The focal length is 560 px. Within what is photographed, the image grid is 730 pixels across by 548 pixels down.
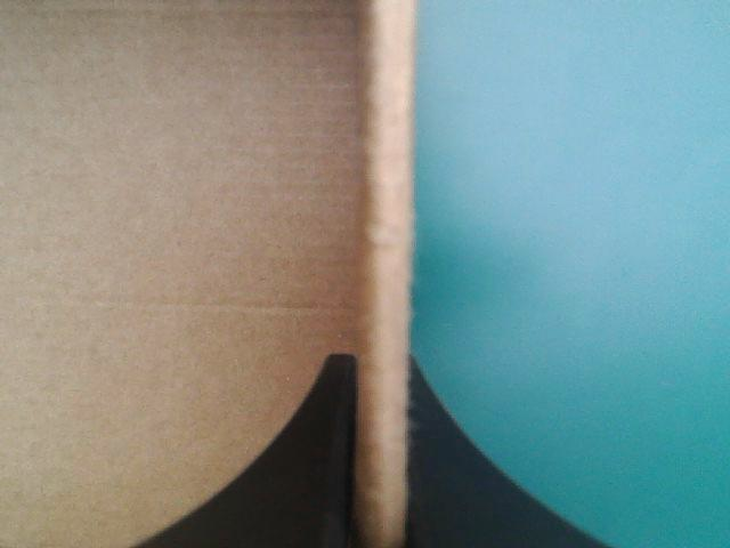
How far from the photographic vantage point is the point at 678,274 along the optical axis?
17.1 centimetres

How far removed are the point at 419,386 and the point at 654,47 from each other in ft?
0.40

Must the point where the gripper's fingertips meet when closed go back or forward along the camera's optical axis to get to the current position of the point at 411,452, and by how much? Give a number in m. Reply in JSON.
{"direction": "back", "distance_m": 0.041}

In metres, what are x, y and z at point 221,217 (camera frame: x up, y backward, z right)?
(0.008, -0.158, -0.040)

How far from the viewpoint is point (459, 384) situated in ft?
0.59

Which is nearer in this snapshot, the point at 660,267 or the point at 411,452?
the point at 411,452

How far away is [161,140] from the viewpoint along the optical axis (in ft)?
0.51

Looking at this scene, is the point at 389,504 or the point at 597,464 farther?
the point at 597,464

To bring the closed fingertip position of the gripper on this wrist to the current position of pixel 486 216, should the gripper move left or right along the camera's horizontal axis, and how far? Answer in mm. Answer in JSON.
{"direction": "right", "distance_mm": 35}

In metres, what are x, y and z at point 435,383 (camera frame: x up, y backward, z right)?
(-0.043, -0.180, 0.023)

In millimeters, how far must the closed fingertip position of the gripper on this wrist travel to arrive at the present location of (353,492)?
31

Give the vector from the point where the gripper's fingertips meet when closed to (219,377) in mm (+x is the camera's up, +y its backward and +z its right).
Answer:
(-6, -43, -44)

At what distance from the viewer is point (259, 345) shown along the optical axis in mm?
163

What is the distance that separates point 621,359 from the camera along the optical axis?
17.7 cm

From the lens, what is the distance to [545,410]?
0.18 metres

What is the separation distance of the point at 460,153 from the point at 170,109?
0.08 meters

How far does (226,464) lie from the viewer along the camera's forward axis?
169 mm

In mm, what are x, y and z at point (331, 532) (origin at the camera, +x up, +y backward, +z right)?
(-31, -61, -3)

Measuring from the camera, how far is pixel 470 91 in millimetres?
162

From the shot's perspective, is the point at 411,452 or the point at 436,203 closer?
the point at 411,452

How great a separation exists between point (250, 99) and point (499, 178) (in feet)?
0.24

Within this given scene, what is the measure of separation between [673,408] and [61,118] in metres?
0.20

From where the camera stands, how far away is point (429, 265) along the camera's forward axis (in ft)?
0.56

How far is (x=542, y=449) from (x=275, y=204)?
0.12m
